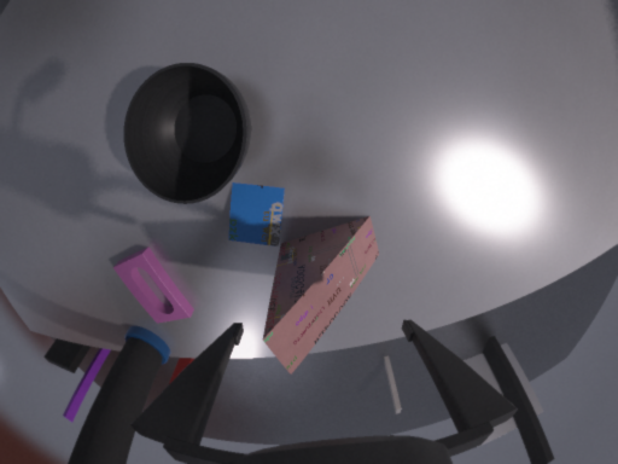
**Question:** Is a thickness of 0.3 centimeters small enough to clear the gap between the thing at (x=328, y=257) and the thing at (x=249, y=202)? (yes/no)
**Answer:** Yes.

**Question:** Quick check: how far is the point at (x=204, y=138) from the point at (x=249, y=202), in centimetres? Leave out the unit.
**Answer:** 7.2

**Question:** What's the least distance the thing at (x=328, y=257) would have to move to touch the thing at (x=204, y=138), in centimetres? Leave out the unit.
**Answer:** 8.1

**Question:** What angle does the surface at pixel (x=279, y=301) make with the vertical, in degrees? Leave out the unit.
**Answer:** 0

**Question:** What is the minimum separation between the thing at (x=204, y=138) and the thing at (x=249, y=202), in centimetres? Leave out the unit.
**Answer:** 2.0

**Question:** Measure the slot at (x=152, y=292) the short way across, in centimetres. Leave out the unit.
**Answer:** 3.6

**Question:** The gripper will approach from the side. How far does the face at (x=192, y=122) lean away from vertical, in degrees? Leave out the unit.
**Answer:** 90

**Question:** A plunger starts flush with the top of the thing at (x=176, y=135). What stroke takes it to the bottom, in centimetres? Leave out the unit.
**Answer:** 4.8

